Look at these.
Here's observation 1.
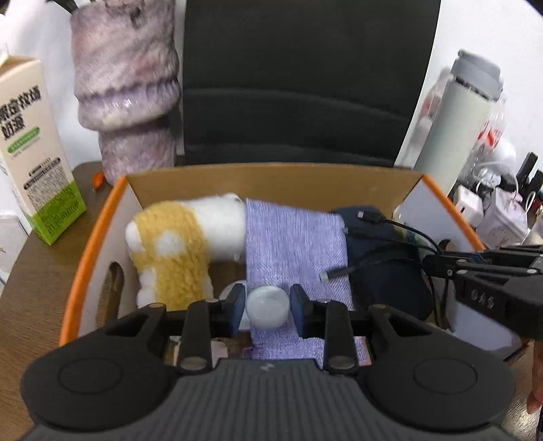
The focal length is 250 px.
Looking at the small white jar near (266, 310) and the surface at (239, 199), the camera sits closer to the small white jar near (266, 310).
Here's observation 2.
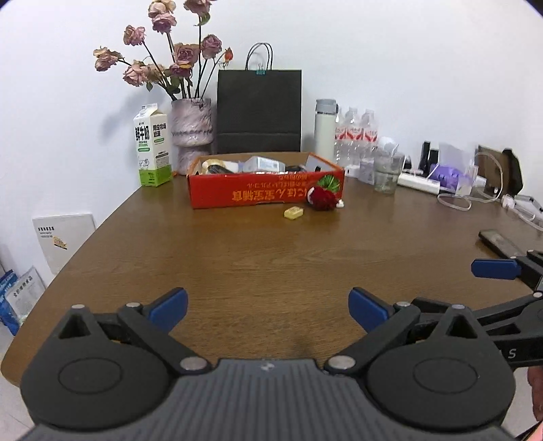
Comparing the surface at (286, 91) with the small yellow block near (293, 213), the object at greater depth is the surface at (286, 91).
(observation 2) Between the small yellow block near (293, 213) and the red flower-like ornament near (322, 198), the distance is 0.07 m.
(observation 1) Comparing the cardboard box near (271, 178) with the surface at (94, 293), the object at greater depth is the cardboard box near (271, 178).
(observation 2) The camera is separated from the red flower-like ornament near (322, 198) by 0.48 m.
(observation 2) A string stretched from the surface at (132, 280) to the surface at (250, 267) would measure 0.16 m.
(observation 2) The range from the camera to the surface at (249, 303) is 0.27 m.
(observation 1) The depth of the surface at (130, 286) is 0.18 m.
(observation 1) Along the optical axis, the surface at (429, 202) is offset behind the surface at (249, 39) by 0.06 m.
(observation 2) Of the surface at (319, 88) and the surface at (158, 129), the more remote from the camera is the surface at (319, 88).
